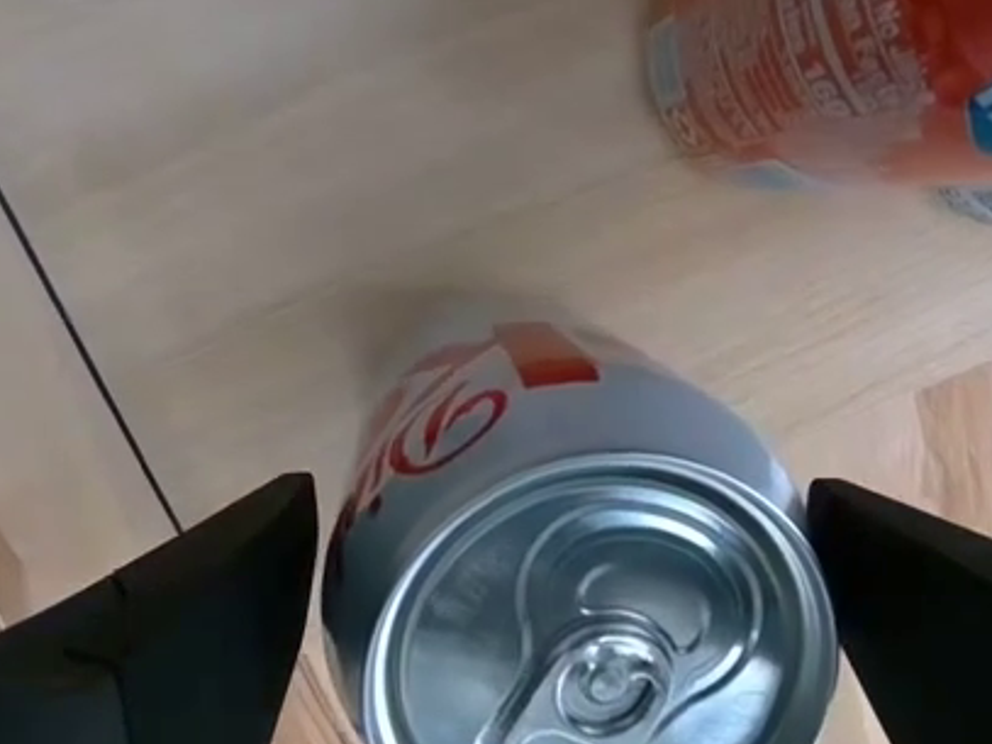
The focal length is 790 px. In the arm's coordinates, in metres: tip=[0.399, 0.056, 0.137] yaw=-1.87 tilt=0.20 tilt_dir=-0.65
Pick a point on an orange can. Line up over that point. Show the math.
Orange can: pixel (912, 57)
Where the gripper would land: (584, 506)
Gap right in the picture ~ 0.041 m
Gap up in the picture ~ 0.059 m
Picture right, in the arm's axes = (cos(yaw), sin(yaw)) = (cos(-1.87), sin(-1.87)) = (-0.295, -0.956)
Picture up, in the arm's axes = (-sin(yaw), cos(yaw)) = (0.956, -0.295)
Move = gap right * picture right + gap up * picture up = 0.041 * (-0.295, -0.956) + 0.059 * (0.956, -0.295) = (0.044, -0.057) m
Goal = tip + move = (0.399, 0.056) + (0.044, -0.057) = (0.443, -0.001) m
Distance to move = sqrt(0.044**2 + (-0.057)**2) = 0.072 m
Lined up to begin with (within 0.02 m)? 0.072 >= 0.02, so no
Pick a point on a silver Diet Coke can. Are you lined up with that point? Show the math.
Silver Diet Coke can: pixel (581, 618)
Where the gripper would land: (584, 506)
Gap right in the picture ~ -0.004 m
Gap up in the picture ~ -0.004 m
Picture right, in the arm's axes = (cos(yaw), sin(yaw)) = (cos(-1.87), sin(-1.87)) = (-0.295, -0.956)
Picture up, in the arm's axes = (-sin(yaw), cos(yaw)) = (0.956, -0.295)
Move = gap right * picture right + gap up * picture up = -0.004 * (-0.295, -0.956) + (-0.004) * (0.956, -0.295) = (-0.003, 0.005) m
Goal = tip + move = (0.399, 0.056) + (-0.003, 0.005) = (0.396, 0.061) m
Distance to move = sqrt((-0.003)**2 + 0.005**2) = 0.006 m
Lined up (within 0.02 m)? 0.006 < 0.02, so yes
